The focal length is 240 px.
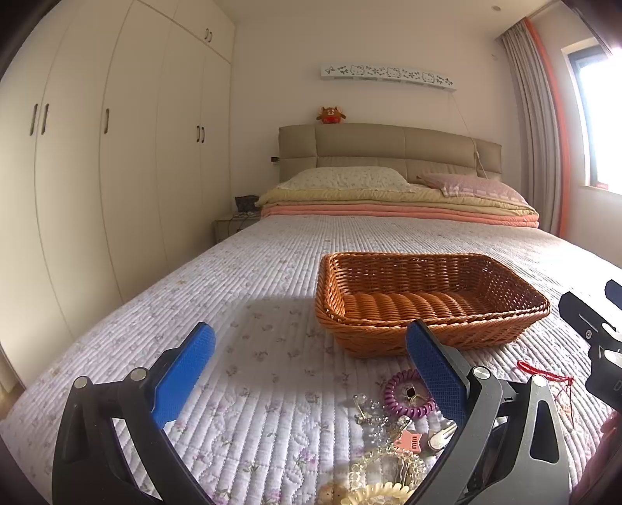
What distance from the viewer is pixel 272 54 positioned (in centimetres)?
154.5

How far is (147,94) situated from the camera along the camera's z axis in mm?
850

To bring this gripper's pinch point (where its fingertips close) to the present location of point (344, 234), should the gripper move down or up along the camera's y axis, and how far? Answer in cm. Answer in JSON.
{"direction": "up", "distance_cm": 10.8}

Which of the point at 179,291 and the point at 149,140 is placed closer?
the point at 179,291

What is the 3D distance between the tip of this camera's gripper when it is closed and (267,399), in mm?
108

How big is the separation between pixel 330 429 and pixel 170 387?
13.7cm

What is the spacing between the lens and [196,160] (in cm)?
145.7

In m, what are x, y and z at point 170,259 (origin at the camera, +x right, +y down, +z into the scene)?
(-0.849, 0.013, 1.267)

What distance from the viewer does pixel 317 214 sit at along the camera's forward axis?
1176 mm

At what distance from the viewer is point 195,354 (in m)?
0.088

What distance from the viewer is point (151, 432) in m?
0.040

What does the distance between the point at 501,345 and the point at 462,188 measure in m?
1.165

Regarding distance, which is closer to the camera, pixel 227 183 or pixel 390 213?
pixel 390 213

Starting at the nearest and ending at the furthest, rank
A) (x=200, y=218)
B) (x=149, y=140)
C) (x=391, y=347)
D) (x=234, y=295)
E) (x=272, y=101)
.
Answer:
(x=391, y=347) → (x=234, y=295) → (x=149, y=140) → (x=200, y=218) → (x=272, y=101)

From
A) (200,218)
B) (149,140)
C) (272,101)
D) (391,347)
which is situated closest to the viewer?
(391,347)

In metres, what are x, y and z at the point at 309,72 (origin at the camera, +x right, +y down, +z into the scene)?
(-0.014, -1.560, 1.575)

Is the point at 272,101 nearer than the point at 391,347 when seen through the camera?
No

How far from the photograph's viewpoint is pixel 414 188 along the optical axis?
1.128 m

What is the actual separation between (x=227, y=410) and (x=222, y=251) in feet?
1.598

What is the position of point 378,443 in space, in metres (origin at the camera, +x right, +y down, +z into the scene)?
(0.050, 0.137, 0.132)

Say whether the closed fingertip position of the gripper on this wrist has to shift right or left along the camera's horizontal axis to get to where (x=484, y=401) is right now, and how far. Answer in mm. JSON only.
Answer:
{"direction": "right", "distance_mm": 52}

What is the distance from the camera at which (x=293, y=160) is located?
5.567ft

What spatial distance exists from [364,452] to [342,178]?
1.248 metres

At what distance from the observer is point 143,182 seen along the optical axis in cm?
99.1

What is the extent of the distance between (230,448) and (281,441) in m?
0.040

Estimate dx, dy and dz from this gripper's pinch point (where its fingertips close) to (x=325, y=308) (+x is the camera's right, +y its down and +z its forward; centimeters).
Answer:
(1.3, 1.1, 7.9)

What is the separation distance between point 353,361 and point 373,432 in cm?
8.8
